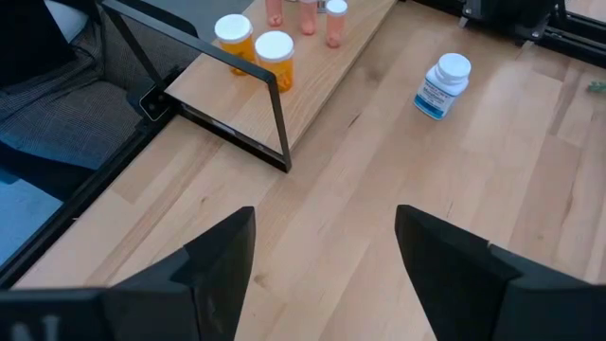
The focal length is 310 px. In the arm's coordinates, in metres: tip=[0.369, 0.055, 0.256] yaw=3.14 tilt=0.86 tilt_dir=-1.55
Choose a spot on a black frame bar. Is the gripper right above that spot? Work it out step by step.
Black frame bar: at (276, 159)
Where the gripper would land: (317, 299)
Gap right in the picture ~ -0.051 m
Gap up in the picture ~ 0.169 m
Picture right, in the arm's axes = (cos(yaw), sin(yaw)) = (cos(3.14), sin(3.14)) = (-1.000, 0.002)
Picture up, in the arm's axes = (-sin(yaw), cos(yaw)) = (-0.002, -1.000)
Move = gap right * picture right + gap up * picture up = -0.051 * (-1.000, 0.002) + 0.169 * (-0.002, -1.000) = (0.051, -0.169) m
Target = tip + move = (0.369, 0.055) + (0.051, -0.169) = (0.420, -0.114) m
Length of the move = sqrt(0.051**2 + (-0.169)**2) = 0.177 m
Lined up (within 0.02 m)? 0.177 >= 0.02, so no
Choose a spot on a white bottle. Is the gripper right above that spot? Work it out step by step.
White bottle: at (442, 88)
Where the gripper would land: (317, 299)
Gap right in the picture ~ 0.164 m
Gap up in the picture ~ 0.244 m
Picture right, in the arm's axes = (cos(yaw), sin(yaw)) = (cos(3.14), sin(3.14)) = (-1.000, 0.002)
Picture up, in the arm's axes = (-sin(yaw), cos(yaw)) = (-0.002, -1.000)
Move = gap right * picture right + gap up * picture up = 0.164 * (-1.000, 0.002) + 0.244 * (-0.002, -1.000) = (-0.164, -0.244) m
Target = tip + move = (0.369, 0.055) + (-0.164, -0.244) = (0.205, -0.189) m
Length of the move = sqrt((-0.164)**2 + (-0.244)**2) = 0.294 m
Lined up (within 0.02 m)? 0.294 >= 0.02, so no
